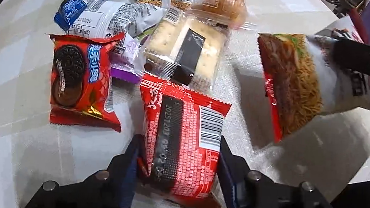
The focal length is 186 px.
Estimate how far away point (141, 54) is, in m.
0.138
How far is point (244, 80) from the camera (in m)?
0.159
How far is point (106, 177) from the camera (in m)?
0.071
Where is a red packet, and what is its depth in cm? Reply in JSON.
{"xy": [184, 134], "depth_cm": 9.7}
